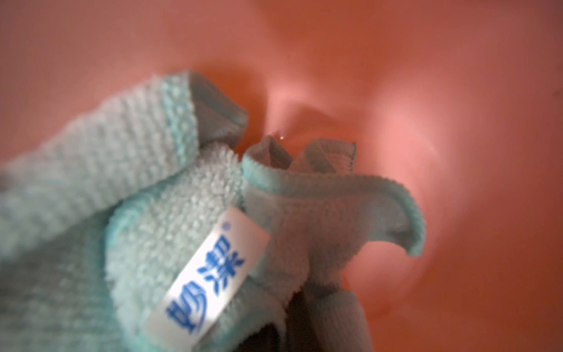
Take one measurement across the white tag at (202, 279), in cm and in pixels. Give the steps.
Real size ≈ 1.7 cm
Edges: (185, 266), (230, 299)
Apparent size = √((230 - 185)² + (299 - 266)²) = 56 px
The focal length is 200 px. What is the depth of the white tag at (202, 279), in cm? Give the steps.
Depth = focal length × real size / apparent size = 200 × 1.7 / 56 = 6.1 cm
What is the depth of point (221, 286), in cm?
6.1
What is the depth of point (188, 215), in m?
0.060
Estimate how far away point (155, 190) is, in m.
0.060
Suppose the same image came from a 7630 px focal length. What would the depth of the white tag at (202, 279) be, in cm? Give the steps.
Depth = focal length × real size / apparent size = 7630 × 1.7 / 56 = 231.6 cm
